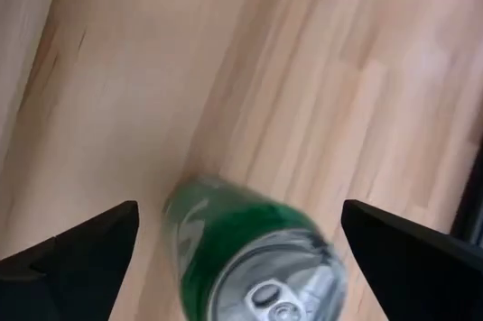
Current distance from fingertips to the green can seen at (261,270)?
2.2 centimeters

